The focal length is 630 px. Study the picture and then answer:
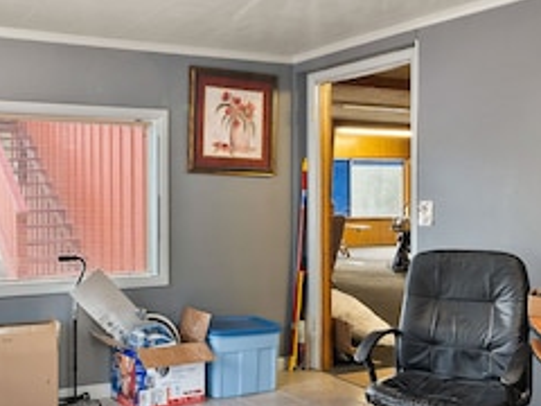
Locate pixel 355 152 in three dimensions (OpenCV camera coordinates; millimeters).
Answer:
(1084, -717, 9485)

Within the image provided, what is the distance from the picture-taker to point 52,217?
12.8ft

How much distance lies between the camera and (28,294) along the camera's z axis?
12.3ft

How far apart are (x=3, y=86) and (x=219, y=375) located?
235cm

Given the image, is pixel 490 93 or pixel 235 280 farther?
pixel 235 280

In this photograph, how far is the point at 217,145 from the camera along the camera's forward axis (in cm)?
465

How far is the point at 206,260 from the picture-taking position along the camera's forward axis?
461 cm

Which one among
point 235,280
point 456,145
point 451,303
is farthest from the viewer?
point 235,280

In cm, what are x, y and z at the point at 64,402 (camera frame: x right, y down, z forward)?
(-132, 128, 381)

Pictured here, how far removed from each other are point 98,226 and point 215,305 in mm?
1103

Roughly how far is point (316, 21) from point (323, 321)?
2.28 metres

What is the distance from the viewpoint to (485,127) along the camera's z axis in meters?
3.85

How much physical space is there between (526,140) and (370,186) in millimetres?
5906

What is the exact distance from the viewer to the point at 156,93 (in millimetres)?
4341

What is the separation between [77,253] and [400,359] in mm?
2039

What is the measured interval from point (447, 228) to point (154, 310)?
1.93 metres

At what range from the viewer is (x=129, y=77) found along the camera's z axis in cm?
422

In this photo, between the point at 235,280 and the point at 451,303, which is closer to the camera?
the point at 451,303

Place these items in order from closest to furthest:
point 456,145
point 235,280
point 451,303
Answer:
point 451,303 → point 456,145 → point 235,280

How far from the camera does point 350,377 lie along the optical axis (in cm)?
492

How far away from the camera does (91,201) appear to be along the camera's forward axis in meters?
4.06

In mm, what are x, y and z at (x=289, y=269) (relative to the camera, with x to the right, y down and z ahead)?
(99, 519, 5051)
